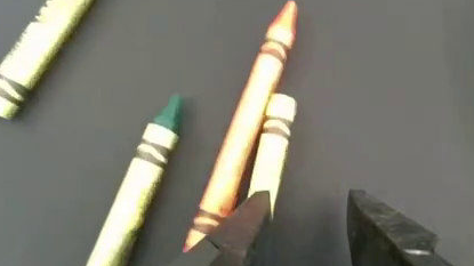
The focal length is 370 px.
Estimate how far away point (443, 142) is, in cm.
12.9
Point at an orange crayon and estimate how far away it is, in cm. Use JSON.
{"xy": [221, 193], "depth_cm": 11.2}
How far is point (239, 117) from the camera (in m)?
0.119
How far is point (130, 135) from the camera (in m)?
0.123
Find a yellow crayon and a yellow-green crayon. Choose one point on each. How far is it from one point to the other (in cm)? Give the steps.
Yellow crayon: at (271, 158), depth ~ 11.5 cm
Yellow-green crayon: at (1, 97), depth ~ 11.4 cm
Difference in the image plane ~ 8.5 cm
Depth difference = 11.5 - 11.4 = 0.1 cm
Total distance = sqrt(difference in the image plane**2 + depth difference**2) = sqrt(8.5**2 + 0.1**2) = 8.5 cm
